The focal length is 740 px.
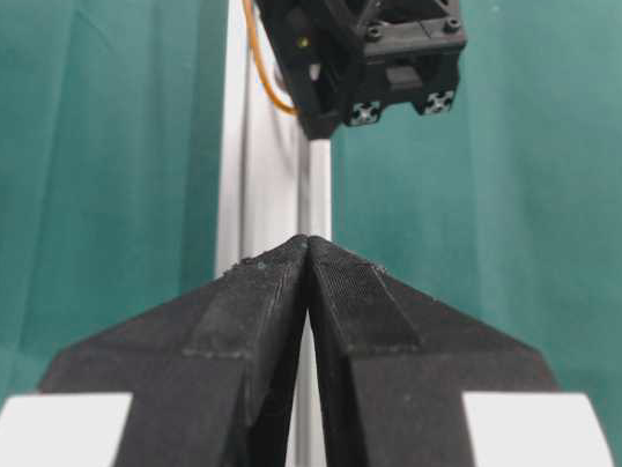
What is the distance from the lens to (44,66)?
441 mm

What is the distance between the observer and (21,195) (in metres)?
0.406

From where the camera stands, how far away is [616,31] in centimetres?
46.8

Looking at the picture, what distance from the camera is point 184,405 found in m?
0.054

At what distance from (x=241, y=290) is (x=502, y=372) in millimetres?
33

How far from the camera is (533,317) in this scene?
15.31 inches

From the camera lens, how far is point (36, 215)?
402 mm

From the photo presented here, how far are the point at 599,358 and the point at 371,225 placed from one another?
137mm

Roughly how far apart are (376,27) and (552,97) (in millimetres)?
245

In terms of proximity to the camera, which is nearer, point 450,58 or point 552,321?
point 450,58

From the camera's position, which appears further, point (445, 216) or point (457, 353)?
point (445, 216)

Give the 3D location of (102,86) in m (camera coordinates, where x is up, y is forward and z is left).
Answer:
(0.088, 0.437, 0.125)

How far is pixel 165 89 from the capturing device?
0.438 m

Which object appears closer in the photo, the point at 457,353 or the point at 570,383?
the point at 457,353

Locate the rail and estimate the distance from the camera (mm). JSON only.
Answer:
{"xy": [272, 184], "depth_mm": 407}

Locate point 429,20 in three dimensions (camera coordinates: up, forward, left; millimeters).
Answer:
(71, 244, -39)

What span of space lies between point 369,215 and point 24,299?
0.190 meters

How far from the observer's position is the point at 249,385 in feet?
0.200
